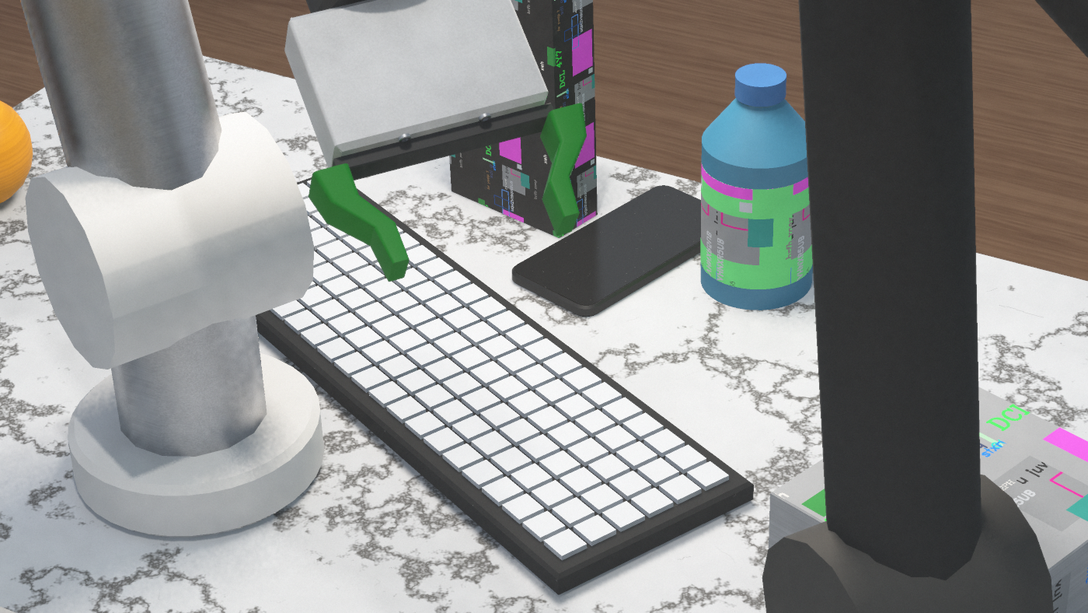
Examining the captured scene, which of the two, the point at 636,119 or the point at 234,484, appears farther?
the point at 636,119

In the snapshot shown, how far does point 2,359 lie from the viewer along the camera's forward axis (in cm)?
140.2

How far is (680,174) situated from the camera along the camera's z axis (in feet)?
9.989

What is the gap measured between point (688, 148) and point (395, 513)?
6.182 ft

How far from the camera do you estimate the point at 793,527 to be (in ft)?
3.872

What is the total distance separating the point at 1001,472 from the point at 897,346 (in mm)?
306

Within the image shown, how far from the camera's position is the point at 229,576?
1226mm

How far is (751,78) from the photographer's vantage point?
1.370 metres

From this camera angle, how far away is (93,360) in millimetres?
1217

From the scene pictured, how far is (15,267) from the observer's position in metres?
1.490

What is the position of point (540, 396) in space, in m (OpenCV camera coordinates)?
(-0.002, 0.051, 1.329)

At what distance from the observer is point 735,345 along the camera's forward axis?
1.391 meters

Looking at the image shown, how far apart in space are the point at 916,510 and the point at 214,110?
1.499 feet

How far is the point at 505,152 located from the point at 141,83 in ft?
1.230

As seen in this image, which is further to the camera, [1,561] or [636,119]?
[636,119]

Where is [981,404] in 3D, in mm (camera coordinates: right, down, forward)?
(232, 52, 1241)

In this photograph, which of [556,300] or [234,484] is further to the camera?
[556,300]
